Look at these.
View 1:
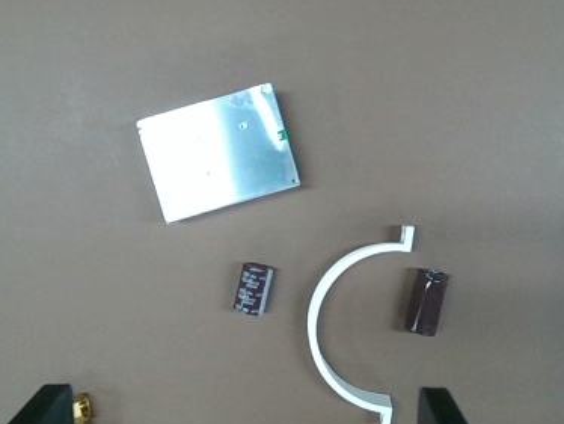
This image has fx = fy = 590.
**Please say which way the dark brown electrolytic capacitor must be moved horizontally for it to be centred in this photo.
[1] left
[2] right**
1

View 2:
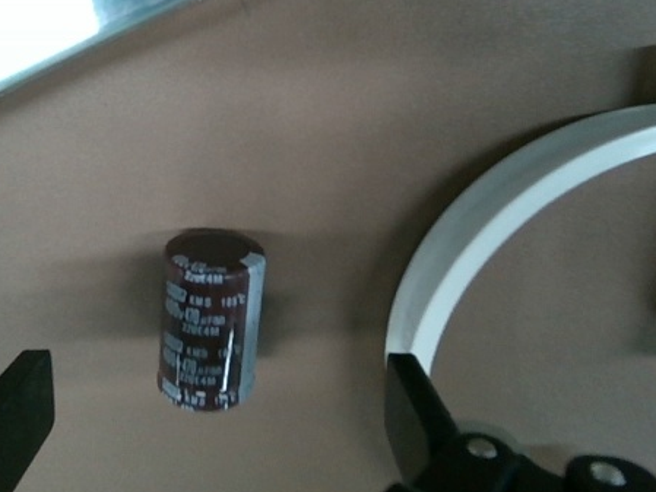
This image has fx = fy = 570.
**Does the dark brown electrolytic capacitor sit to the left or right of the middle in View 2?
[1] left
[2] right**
1

